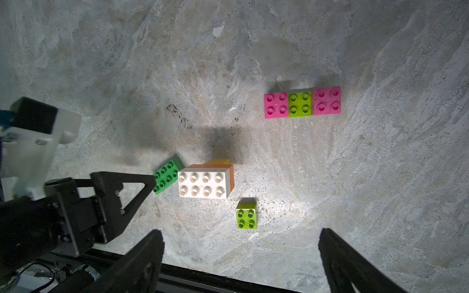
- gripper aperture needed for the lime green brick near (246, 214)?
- It measures about 3.2 centimeters.
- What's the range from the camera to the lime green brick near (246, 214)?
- About 26.1 centimeters.
